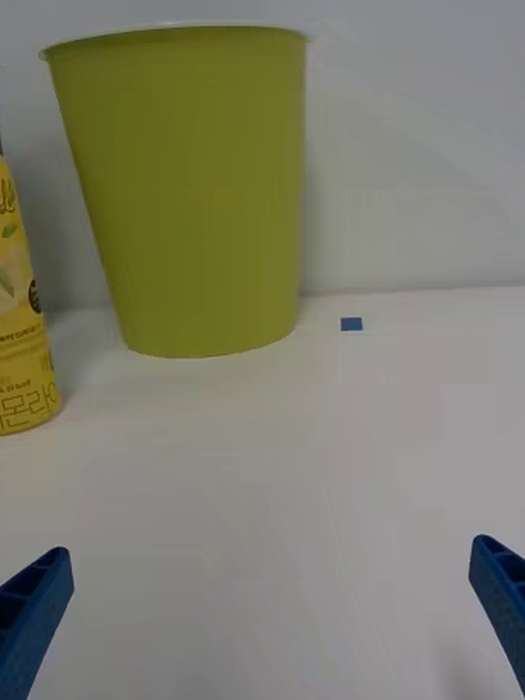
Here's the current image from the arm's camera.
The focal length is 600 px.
### Need depth of pixel (246,104) from the camera. Report lengths in mm. Number only.
415

### the depth at pixel (43,202)? Report lengths in mm. Number only.
617

### is the camera less than 290 millimetres away from pixel (363,348)
Answer yes or no.
no

### Depth of pixel (434,560) from the viewer? Report lengths in mm. Number only.
236

### How far does pixel (176,342) lie from the point of view of this shot? Report lengths in mm. Number only.
478

### Please give distance of pixel (246,104) from pixel (363,348). Report lengths in mm. Number only.
199

### Checking: how far is pixel (418,284) from my camera right now? Report lengths in mm. Number only.
630

